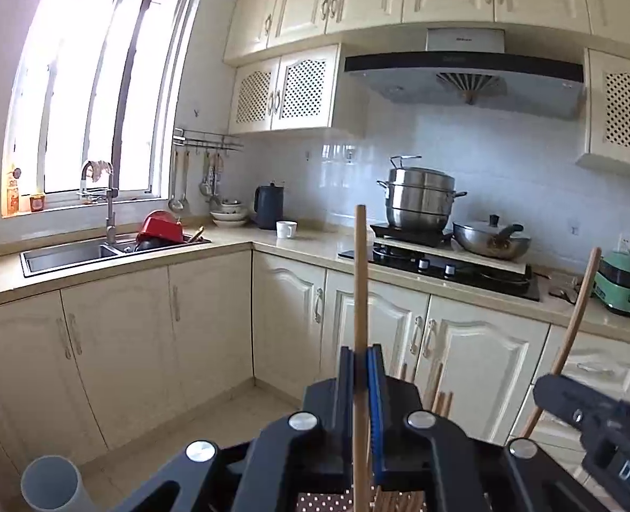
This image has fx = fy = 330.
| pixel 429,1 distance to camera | 97.8 centimeters |
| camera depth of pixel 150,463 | 101.1 centimeters |
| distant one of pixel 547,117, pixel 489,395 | pixel 547,117 |
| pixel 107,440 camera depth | 94.8 centimeters |
